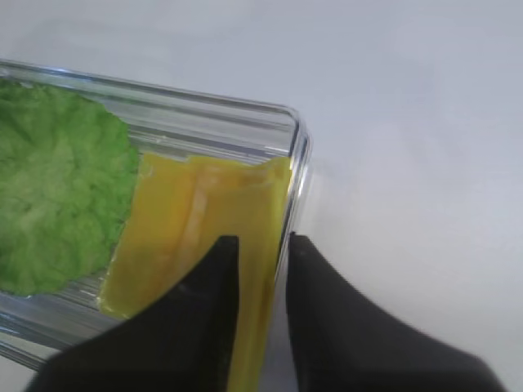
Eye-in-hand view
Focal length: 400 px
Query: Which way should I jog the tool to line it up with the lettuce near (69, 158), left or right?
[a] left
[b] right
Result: [a]
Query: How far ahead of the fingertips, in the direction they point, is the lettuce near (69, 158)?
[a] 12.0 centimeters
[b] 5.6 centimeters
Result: [a]
